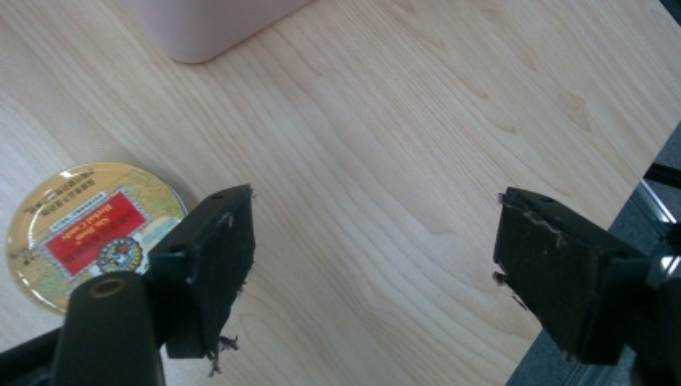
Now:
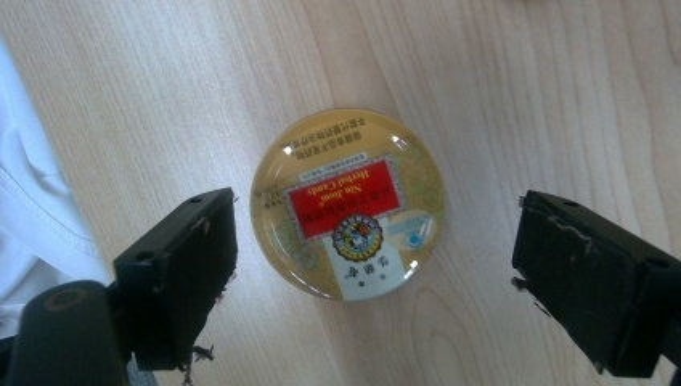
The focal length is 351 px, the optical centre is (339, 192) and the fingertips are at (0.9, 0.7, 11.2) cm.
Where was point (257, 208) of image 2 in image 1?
[17, 268]
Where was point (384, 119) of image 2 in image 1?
[109, 164]
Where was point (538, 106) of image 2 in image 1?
[245, 125]
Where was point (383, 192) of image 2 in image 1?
[128, 215]
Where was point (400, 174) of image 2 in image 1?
[137, 197]
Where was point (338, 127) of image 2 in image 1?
[72, 182]
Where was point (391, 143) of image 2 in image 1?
[121, 179]
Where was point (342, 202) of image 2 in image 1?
[96, 234]
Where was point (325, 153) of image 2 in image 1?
[67, 203]
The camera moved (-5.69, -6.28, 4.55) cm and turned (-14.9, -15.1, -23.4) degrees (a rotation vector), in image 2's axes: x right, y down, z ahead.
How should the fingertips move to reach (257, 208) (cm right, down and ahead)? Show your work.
Same point in image 1: (17, 268)
Lens distortion: small
Corrected for the turn = (17, 268) rotated by (14.9, 15.1, 23.4) degrees = (165, 76)
Disparity in y = 76 − 208 = -132 px
Pixels from centre = 76 − 192 = -116 px
Depth = (focal length × move down − pixels from centre × move ahead) ÷ disparity = (351 × (-6.28) − (-116) × 4.55) ÷ (-132) = (-2204.28 − (-527.8)) ÷ (-132) = -1676.48 ÷ (-132) = 12.7 cm
Right of the camera = (x − centre x) × depth ÷ focal length = (257 − 339) × 12.7 ÷ 351 = -3.0 cm
Down from the camera = (y − centre y) × depth ÷ focal length = (208 − 192) × 12.7 ÷ 351 = 0.6 cm
Offset = (right, down, depth) − fingertips = (-3.0, 0.6, 12.7) − (0.9, 0.7, 11.2) = (-3.9, -0.1, 1.5) cm
Between the fingers? maybe
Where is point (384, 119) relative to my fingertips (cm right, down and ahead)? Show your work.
Same point in image 1: (109, 164)
Lens distortion: small
Corrected for the turn = (109, 164) rotated by (14.9, 15.1, 23.4) degrees = (255, 9)
Disparity in x = 255 − 384 = -129 px
Pixels from centre = 255 − 339 = -84 px
Depth = (focal length × move right − pixels from centre × move ahead) ÷ disparity = (351 × (-5.69) − (-84) × 4.55) ÷ (-129) = (-1997.19 − (-382.2)) ÷ (-129) = -1614.99 ÷ (-129) = 12.5 cm
Right of the camera = (x − centre x) × depth ÷ focal length = (384 − 339) × 12.5 ÷ 351 = 1.6 cm
Down from the camera = (y − centre y) × depth ÷ focal length = (119 − 192) × 12.5 ÷ 351 = -2.6 cm
Offset = (right, down, depth) − fingertips = (1.6, -2.6, 12.5) − (0.9, 0.7, 11.2) = (0.7, -3.3, 1.3) cm
Between the fingers? no
